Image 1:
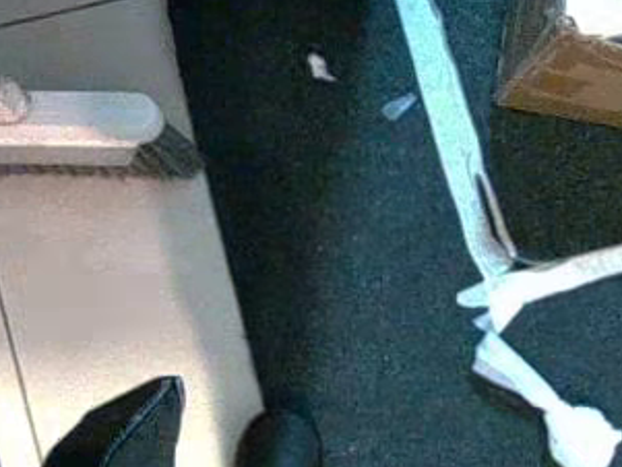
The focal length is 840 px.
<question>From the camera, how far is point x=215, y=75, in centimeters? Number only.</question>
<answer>67.5</answer>
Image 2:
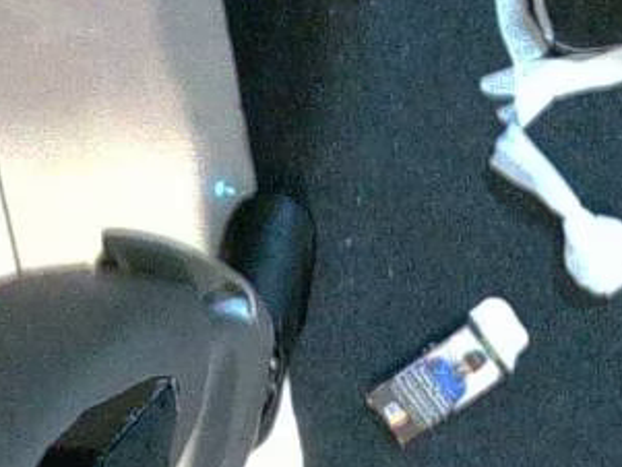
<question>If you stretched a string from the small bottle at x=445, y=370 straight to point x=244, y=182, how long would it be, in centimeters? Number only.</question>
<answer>20.0</answer>
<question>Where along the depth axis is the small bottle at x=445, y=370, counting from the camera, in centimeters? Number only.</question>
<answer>60.1</answer>
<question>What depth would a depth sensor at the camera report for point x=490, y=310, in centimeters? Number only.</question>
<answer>60.7</answer>
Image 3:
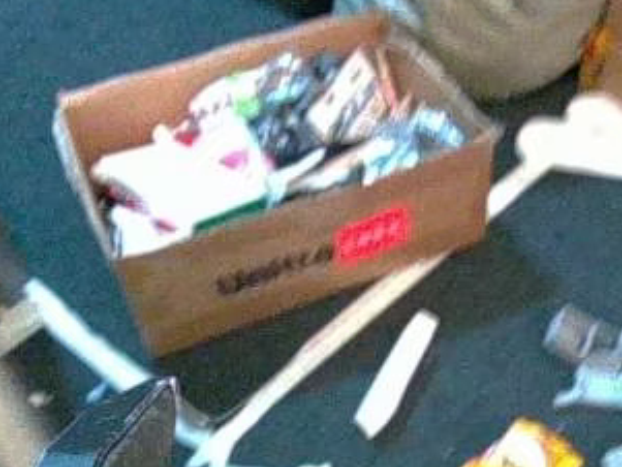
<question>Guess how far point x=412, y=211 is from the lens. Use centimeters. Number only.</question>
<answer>102.0</answer>
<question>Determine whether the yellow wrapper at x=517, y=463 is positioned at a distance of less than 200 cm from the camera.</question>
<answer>Yes.</answer>
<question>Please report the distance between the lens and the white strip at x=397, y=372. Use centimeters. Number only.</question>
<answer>95.2</answer>
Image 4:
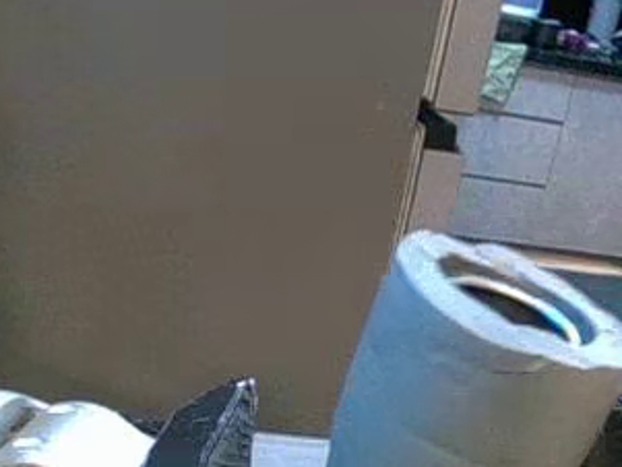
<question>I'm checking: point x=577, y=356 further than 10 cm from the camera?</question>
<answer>No.</answer>
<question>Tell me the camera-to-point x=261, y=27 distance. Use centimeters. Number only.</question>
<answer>90.0</answer>
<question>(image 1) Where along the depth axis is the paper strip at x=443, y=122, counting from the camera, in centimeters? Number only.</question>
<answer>66.2</answer>
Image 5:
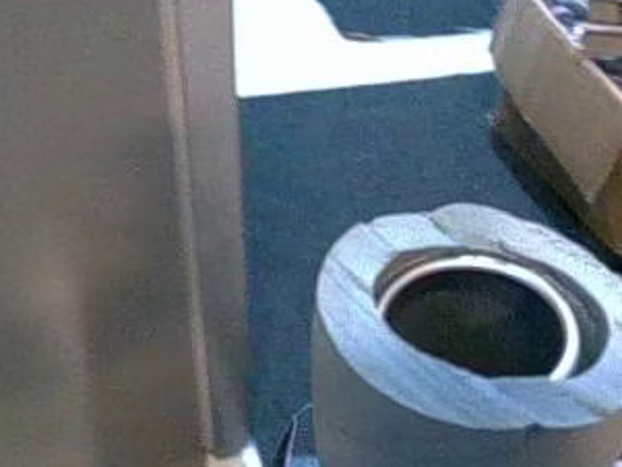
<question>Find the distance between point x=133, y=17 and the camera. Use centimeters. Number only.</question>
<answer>71.3</answer>
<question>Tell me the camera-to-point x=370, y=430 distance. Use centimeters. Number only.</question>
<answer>6.6</answer>
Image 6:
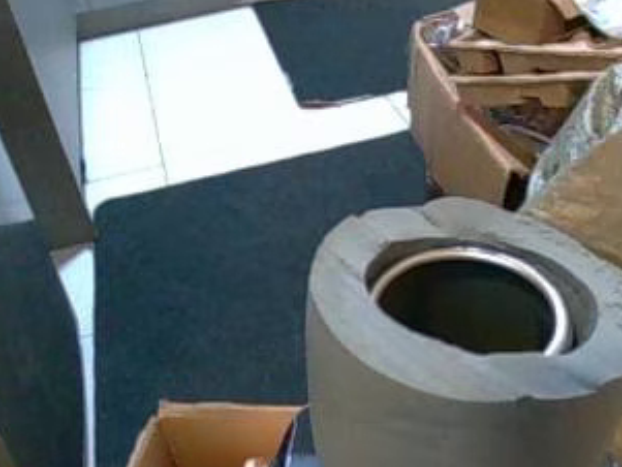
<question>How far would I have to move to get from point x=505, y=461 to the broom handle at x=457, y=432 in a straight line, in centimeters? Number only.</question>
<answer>0.5</answer>
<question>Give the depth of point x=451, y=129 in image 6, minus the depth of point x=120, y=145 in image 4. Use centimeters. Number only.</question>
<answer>43.4</answer>
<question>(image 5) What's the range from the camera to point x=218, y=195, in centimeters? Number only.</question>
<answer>83.1</answer>
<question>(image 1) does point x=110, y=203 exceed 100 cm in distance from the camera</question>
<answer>No.</answer>
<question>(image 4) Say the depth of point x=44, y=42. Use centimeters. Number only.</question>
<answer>89.7</answer>
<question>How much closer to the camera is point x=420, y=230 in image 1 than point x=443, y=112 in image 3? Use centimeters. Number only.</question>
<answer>42.4</answer>
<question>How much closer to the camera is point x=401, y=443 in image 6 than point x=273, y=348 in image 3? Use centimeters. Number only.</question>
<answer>96.1</answer>
